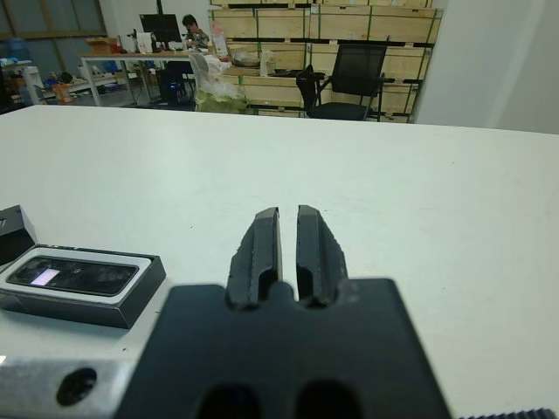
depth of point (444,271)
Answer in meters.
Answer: Approx. 0.216 m.
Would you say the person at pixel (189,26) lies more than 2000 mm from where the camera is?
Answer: Yep.
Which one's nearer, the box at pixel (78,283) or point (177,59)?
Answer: The box at pixel (78,283).
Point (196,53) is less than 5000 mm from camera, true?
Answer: Yep.
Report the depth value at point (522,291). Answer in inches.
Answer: Approx. 7.8 in.
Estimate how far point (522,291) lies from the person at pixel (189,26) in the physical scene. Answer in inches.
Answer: Approx. 162.8 in.
